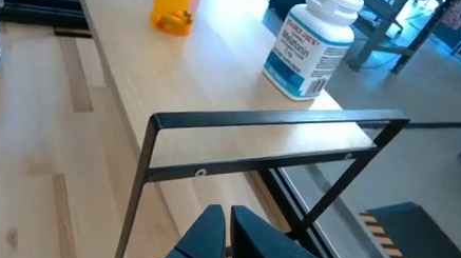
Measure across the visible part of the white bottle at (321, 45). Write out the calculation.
Real size ≈ 5.4 cm
Edges: (284, 22), (342, 58)
Apparent size = √((342 − 284)² + (58 − 22)²) = 68 px
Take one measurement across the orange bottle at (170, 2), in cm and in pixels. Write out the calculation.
Real size ≈ 3.5 cm
Edges: (154, 0), (196, 7)
Apparent size = √((196 − 154)² + (7 − 0)²) = 43 px
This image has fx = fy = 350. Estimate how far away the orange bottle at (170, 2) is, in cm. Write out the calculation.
Depth = focal length × real size / apparent size = 350 × 3.5 / 43 = 28.5 cm
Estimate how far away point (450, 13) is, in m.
3.669
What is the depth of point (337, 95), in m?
2.619
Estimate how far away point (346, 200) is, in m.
1.776
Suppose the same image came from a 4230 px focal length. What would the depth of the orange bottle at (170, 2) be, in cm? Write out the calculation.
Depth = focal length × real size / apparent size = 4230 × 3.5 / 43 = 344.3 cm
